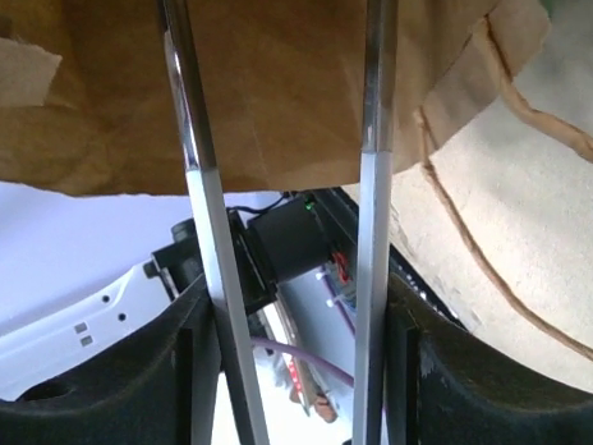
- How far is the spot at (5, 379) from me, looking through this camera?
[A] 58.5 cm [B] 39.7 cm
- [B]
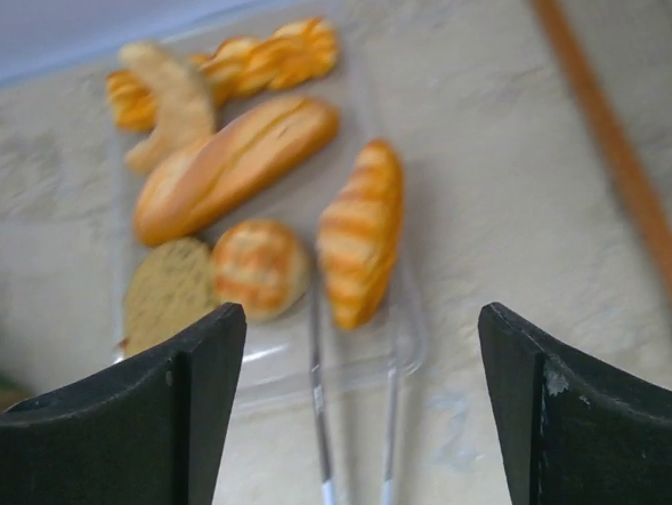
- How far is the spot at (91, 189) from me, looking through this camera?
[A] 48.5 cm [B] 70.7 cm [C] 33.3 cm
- [A]
